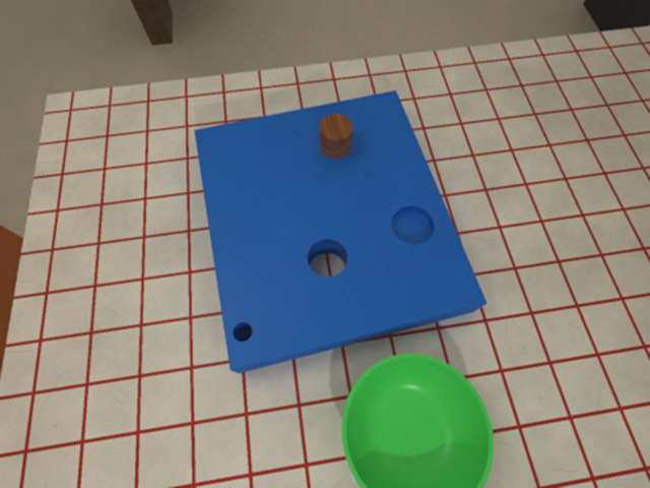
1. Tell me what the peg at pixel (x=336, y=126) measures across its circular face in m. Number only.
0.027
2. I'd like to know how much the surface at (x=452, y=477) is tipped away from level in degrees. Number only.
50
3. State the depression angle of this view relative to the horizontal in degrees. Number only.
67
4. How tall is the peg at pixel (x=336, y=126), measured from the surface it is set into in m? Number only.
0.026
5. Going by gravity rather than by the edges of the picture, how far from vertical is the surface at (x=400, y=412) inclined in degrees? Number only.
90
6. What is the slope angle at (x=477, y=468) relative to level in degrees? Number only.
67
